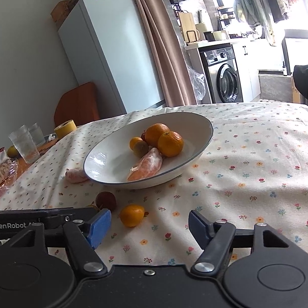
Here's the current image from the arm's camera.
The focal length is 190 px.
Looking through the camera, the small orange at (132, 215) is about 8 inches away.
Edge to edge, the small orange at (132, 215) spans 1 inch.
